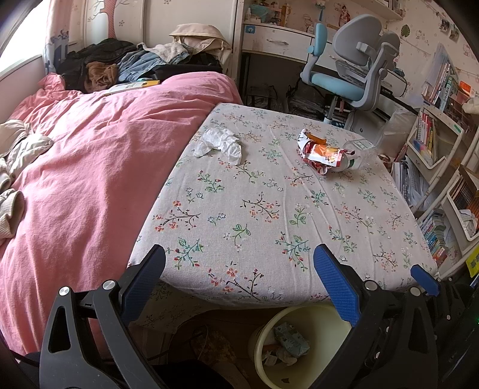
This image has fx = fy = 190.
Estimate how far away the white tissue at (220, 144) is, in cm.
35.4
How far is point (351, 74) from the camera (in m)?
0.596
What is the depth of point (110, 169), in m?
0.219
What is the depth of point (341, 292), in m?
0.071
